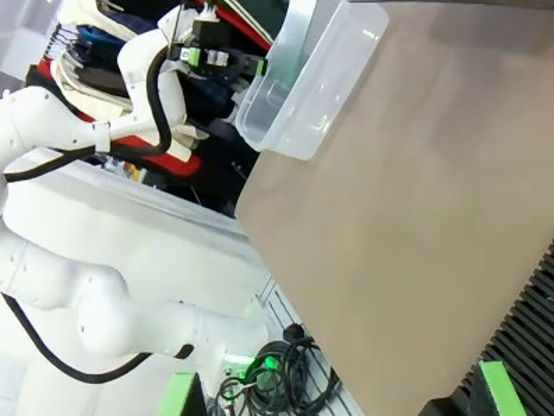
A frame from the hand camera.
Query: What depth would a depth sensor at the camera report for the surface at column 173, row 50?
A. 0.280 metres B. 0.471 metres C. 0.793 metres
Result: C.
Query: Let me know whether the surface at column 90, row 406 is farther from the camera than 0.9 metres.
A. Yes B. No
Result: A.
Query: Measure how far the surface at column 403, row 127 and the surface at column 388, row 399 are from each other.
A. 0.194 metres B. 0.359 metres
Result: B.
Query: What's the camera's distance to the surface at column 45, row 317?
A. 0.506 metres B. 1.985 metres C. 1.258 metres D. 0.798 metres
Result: B.
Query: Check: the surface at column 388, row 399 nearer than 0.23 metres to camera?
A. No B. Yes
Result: A.
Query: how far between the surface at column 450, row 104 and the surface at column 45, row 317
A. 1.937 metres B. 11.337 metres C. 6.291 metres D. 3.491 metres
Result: A.
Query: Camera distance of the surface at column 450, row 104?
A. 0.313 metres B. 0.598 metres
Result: B.
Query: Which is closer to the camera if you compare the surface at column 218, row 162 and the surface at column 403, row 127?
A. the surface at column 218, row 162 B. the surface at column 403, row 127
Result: B.
